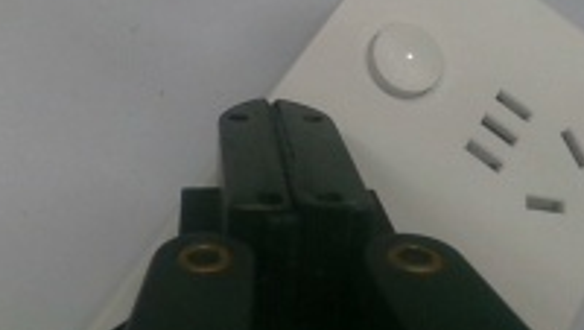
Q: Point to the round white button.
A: x=407, y=59
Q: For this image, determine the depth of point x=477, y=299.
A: Approximately 0.069 m
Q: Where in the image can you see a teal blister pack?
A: Teal blister pack not found
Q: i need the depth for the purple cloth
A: Not in the image
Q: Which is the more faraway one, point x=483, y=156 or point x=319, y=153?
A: Point x=483, y=156
